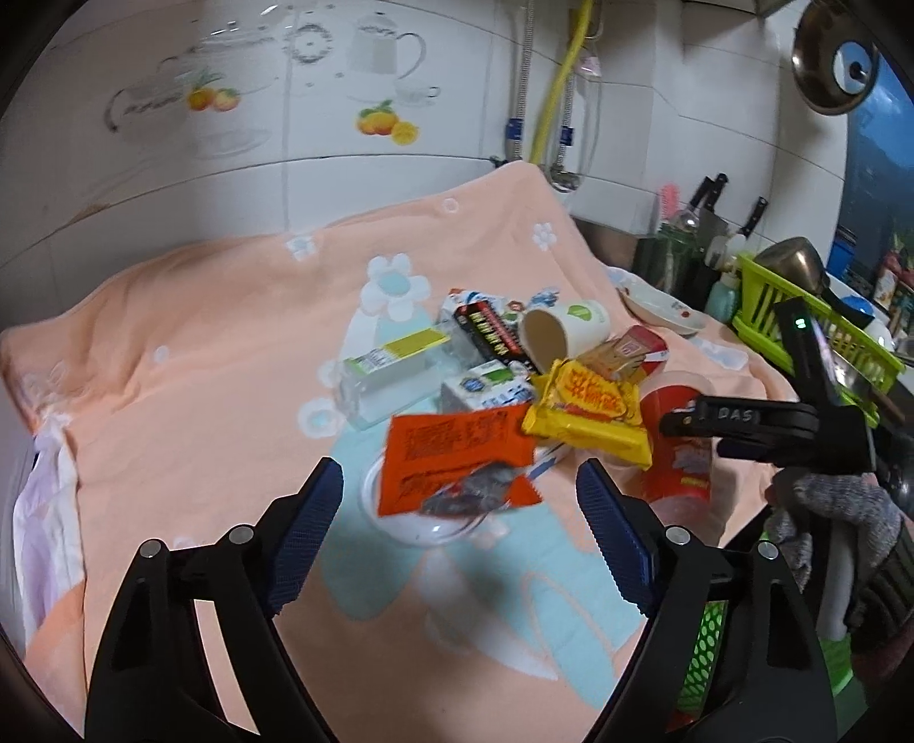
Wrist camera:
In the image, which direction should the orange wrapper at (429,452) be nudged to increase its distance from the yellow wrapper at (588,411), right or left?
Answer: left
Imagine showing someone this image flipped left-to-right; which object would they see farther left, the orange wrapper at (429,452) or the yellow wrapper at (588,411)?
Answer: the yellow wrapper
If this photo were rotated a quarter turn clockwise, which part would the peach flowered towel at (192,375) end up in, bottom or top?
Answer: top
